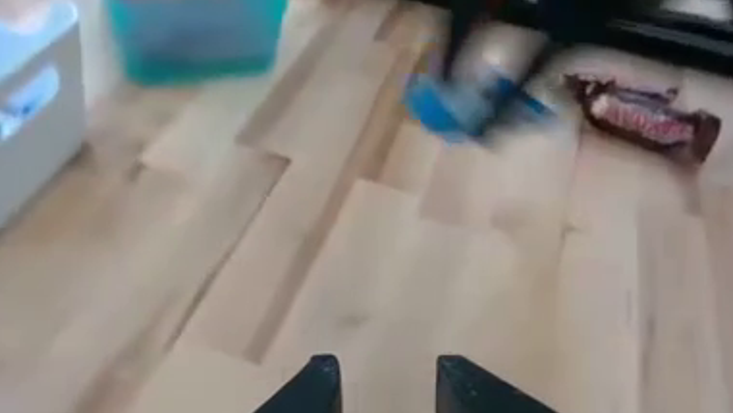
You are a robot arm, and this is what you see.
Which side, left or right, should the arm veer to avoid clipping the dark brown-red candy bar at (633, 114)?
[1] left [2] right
[1] left

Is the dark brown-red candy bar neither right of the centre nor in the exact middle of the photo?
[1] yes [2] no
[2] no

